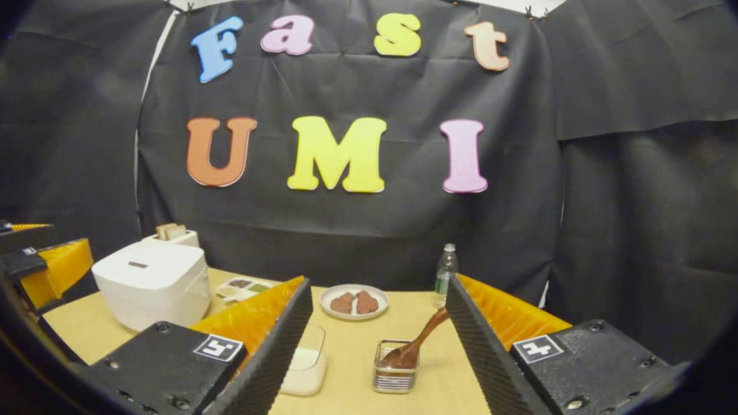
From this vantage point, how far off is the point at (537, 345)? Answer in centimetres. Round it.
7 centimetres from the camera.

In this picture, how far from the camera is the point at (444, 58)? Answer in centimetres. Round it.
91 centimetres from the camera.

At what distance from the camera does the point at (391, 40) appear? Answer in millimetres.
Roughly 909 millimetres from the viewpoint.

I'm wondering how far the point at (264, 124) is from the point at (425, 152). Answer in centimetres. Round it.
Roughly 62 centimetres.

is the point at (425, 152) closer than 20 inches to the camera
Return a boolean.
false

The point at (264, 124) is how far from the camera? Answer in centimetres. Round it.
Close to 94 centimetres.

